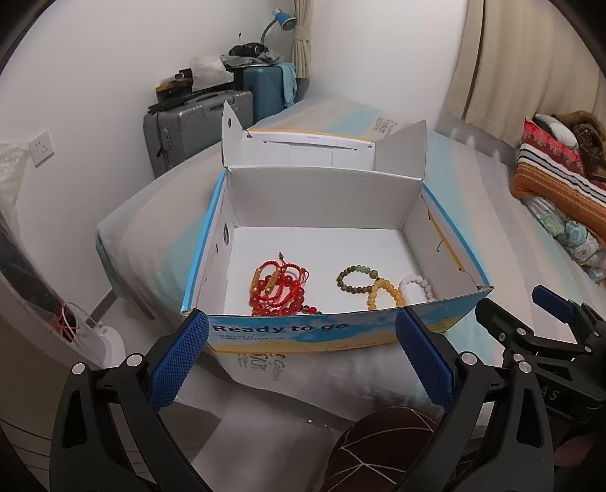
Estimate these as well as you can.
The distance between the lens and point [391, 332] is 24.3 centimeters.
When point [484, 204] and point [240, 173] are compared by camera distance, the farther is point [484, 204].
The range from the camera to point [182, 219] is 40.8 centimeters.
The camera is separated from point [394, 204] by 39.3 centimeters.
The estimated depth of point [416, 391] from the camera is 25.2 centimeters.
Measured in 3D, the distance from point [391, 332] to point [182, 219] is 40.2 centimeters.
From where the picture was taken, point [329, 82] is about 114.1 centimeters away.
